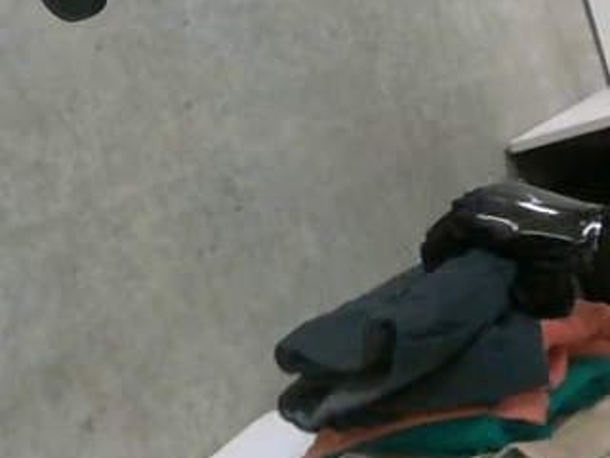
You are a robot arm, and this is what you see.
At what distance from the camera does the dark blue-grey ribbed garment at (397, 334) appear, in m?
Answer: 0.482
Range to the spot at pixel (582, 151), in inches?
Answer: 71.5
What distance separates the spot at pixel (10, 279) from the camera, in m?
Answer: 0.708
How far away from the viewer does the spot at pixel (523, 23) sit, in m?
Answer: 1.951
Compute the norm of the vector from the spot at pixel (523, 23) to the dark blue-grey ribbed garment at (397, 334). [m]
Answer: 1.680
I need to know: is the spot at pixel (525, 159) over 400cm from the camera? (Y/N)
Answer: N
